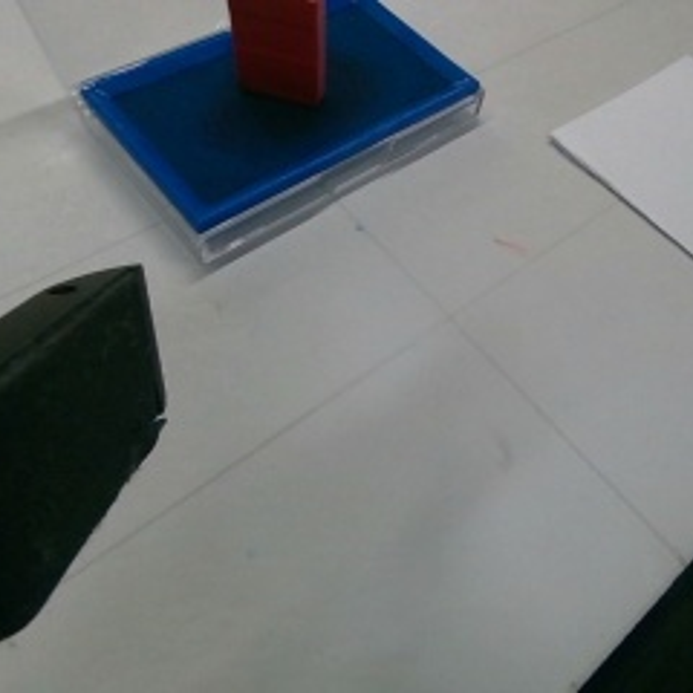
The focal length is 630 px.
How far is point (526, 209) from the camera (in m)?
0.249
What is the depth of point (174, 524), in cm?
17.3
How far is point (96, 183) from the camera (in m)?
0.230
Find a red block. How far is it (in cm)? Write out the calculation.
Pixel: (281, 44)
Edges: (235, 53), (324, 53)
Size in the image = 324 - 235 = 89 px
Actual size ~ 3.3 cm
Distance = focal length * actual size / size in the image = 630 * 3.3 / 89 = 23.4 cm
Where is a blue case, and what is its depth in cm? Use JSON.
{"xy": [249, 137], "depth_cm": 23.1}
